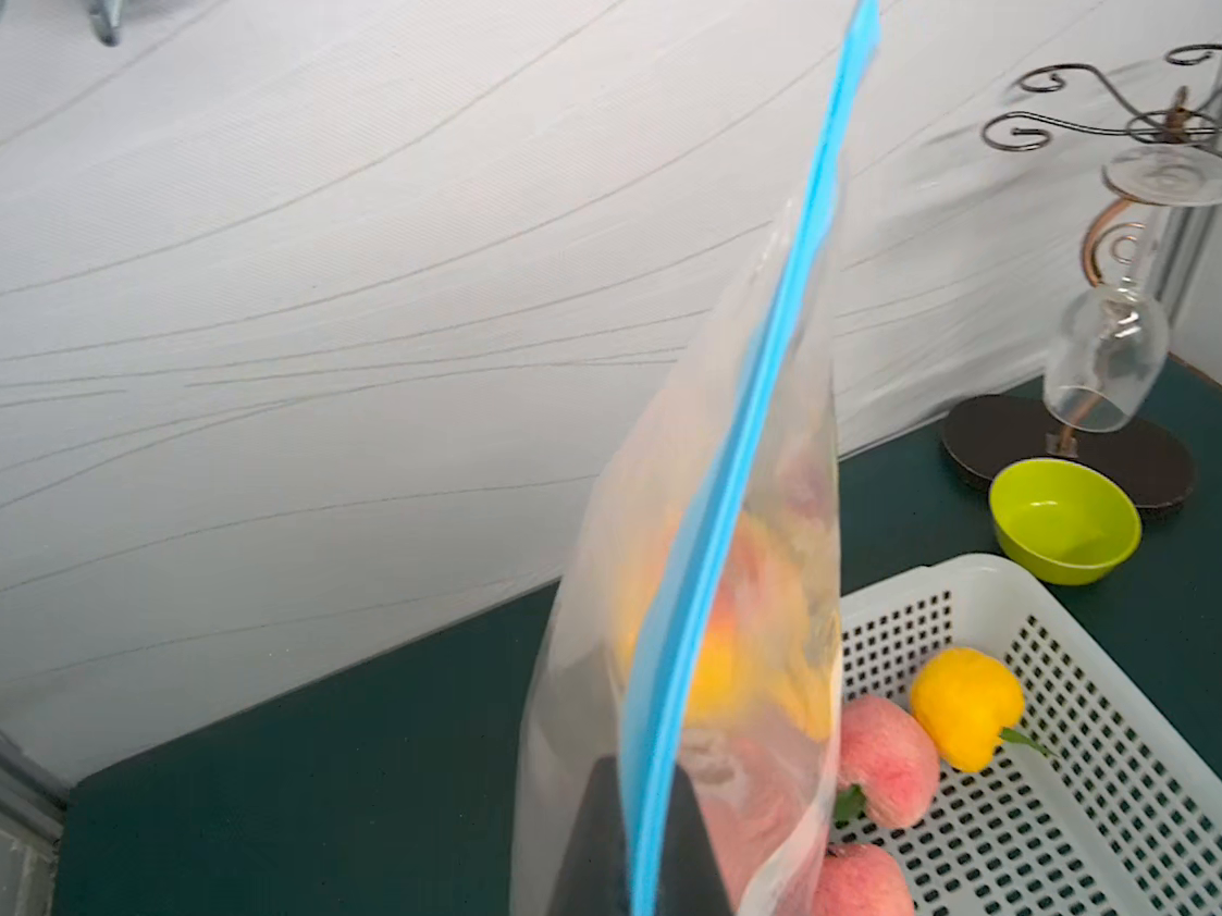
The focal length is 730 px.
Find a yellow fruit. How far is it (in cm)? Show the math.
Position in the image: (962, 698)
Opposite edges: (935, 744), (996, 659)
Apparent size = sqrt((996 - 935)^2 + (744 - 659)^2) = 105 px
Physical size: about 6.9 cm
Depth = focal length * physical size / apparent size = 730 * 6.9 / 105 = 48.0 cm
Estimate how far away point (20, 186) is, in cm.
37.4
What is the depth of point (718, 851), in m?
0.119
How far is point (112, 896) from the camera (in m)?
0.538
